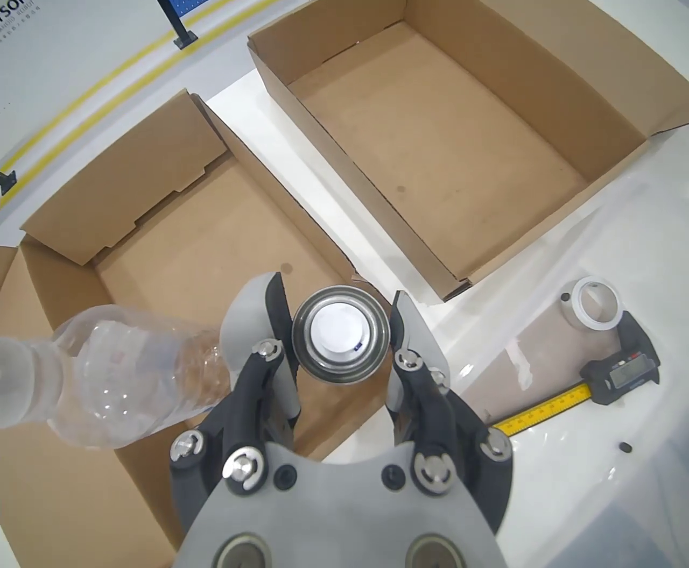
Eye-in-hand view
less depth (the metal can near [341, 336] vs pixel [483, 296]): metal can near [341, 336]
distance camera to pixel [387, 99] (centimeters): 29
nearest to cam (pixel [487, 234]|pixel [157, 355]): pixel [157, 355]
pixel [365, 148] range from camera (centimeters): 28
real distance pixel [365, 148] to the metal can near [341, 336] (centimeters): 24
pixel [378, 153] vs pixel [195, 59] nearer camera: pixel [378, 153]
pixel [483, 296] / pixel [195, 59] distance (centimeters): 210
